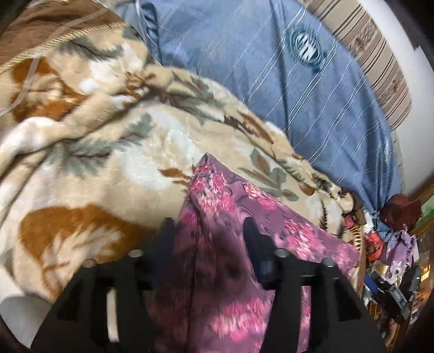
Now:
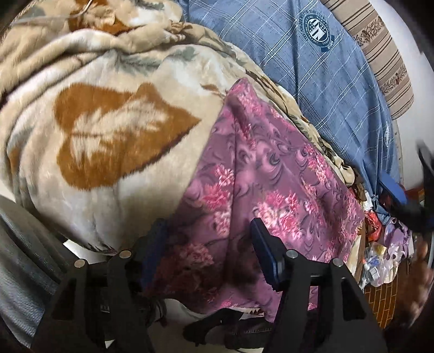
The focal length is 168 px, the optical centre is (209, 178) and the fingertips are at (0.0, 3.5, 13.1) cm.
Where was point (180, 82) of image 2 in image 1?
[133, 179]
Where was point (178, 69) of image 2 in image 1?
[130, 157]
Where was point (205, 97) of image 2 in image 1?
[164, 191]
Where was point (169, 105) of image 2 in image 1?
[120, 220]
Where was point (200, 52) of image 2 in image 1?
[157, 123]
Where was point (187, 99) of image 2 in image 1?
[141, 204]
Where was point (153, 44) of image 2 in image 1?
[105, 119]
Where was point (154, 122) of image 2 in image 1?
[108, 244]
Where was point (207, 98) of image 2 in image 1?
[166, 191]
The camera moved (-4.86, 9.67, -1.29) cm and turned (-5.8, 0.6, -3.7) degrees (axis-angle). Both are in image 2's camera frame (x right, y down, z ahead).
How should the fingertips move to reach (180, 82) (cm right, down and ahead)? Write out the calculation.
Match in image 1: (133, 179)
Lens distortion: too large to triangulate
Estimated depth: about 18.3 cm
Right of the camera: about -3.6 cm
Down from the camera: about -11.9 cm
Offset = (right, down, depth) - fingertips = (-3.6, -11.9, 18.3) - (0.0, 3.5, 13.1) = (-3.6, -15.4, 5.2) cm
Between the fingers? no
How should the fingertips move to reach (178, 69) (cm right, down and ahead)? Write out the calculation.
Match in image 1: (130, 157)
Lens distortion: too large to triangulate
Estimated depth: about 18.7 cm
Right of the camera: about -4.2 cm
Down from the camera: about -14.6 cm
Offset = (right, down, depth) - fingertips = (-4.2, -14.6, 18.7) - (0.0, 3.5, 13.1) = (-4.2, -18.1, 5.6) cm
Between the fingers? no
